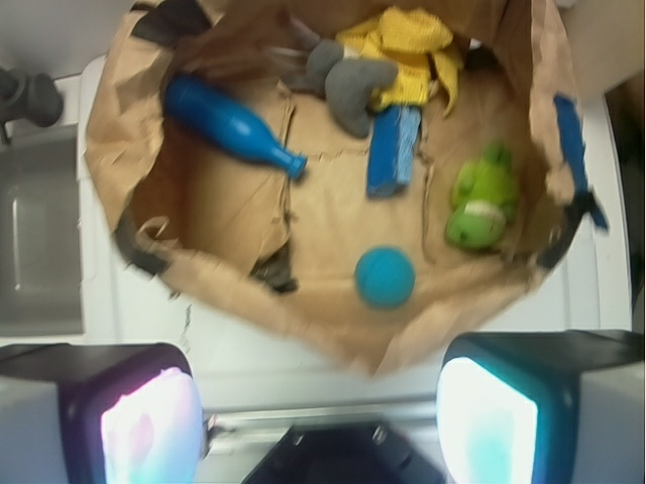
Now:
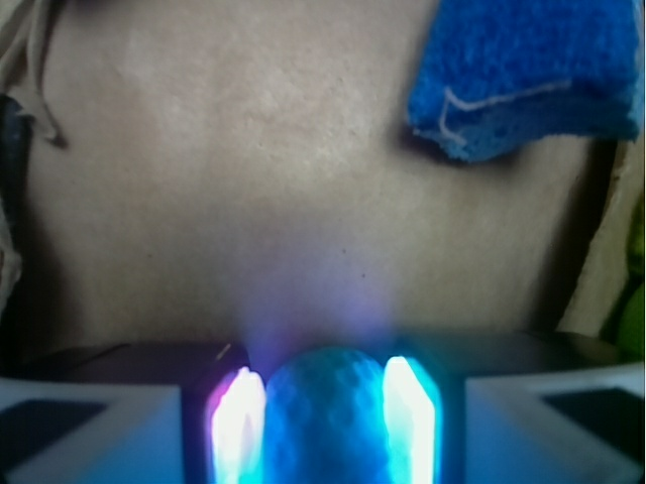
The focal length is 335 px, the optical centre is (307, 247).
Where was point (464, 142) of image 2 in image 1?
[381, 194]
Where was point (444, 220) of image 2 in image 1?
[388, 212]
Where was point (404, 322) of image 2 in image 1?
[386, 240]
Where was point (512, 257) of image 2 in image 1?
[412, 216]
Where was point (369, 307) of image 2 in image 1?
[375, 238]
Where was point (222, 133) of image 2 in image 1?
[329, 207]
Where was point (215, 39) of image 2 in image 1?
[322, 188]
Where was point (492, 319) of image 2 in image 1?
[412, 234]
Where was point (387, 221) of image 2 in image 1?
[373, 216]
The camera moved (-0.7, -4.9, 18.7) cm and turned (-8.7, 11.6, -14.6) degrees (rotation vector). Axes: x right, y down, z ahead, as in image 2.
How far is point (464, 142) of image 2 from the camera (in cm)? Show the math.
Same point in image 1: (381, 194)
Lens distortion: small
Without the rotation = (381, 194) rotated by (8.7, -11.6, 14.6) degrees = (331, 155)
Parallax in x = 331 - 464 = -133 px
Pixels from centre = 331 - 307 = 24 px
Depth = (focal length × move right - pixels from centre × move ahead) / parallax = (335 × (-0.7) - 24 × 18.7) / (-133) = (-234.5 - 448.8) / (-133) = -683.3 / (-133) = 5.1 cm
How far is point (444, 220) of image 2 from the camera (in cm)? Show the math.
Same point in image 1: (388, 212)
Lens distortion: small
Without the rotation = (388, 212) rotated by (8.7, -11.6, 14.6) degrees = (333, 175)
Parallax in x = 333 - 444 = -111 px
Pixels from centre = 333 - 307 = 26 px
Depth = (focal length × move right - pixels from centre × move ahead) / parallax = (335 × (-0.7) - 26 × 18.7) / (-111) = (-234.5 - 486.2) / (-111) = -720.7 / (-111) = 6.5 cm
